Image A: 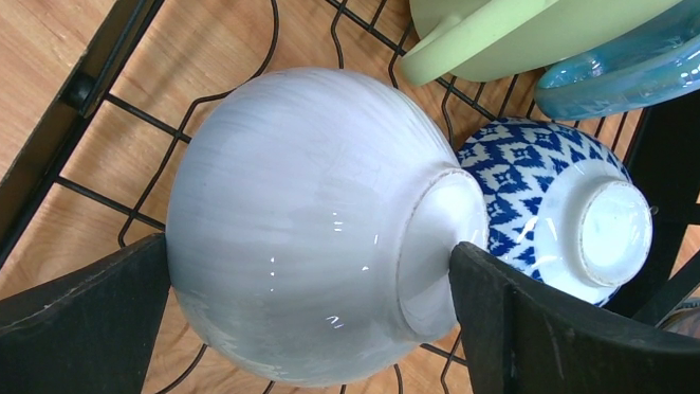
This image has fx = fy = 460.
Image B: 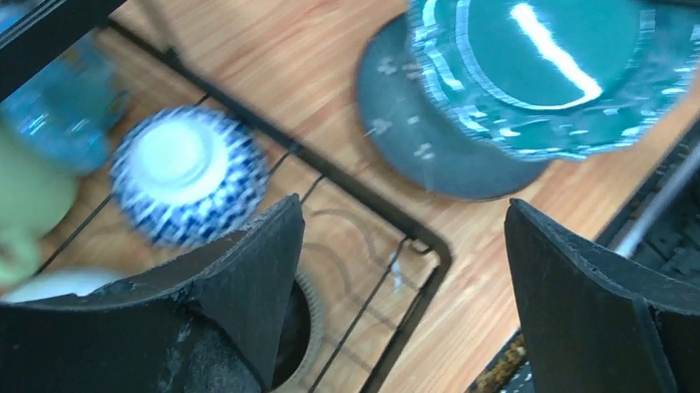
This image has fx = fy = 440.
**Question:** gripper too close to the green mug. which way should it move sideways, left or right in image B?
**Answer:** Right.

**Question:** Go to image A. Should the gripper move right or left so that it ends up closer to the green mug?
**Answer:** Right.

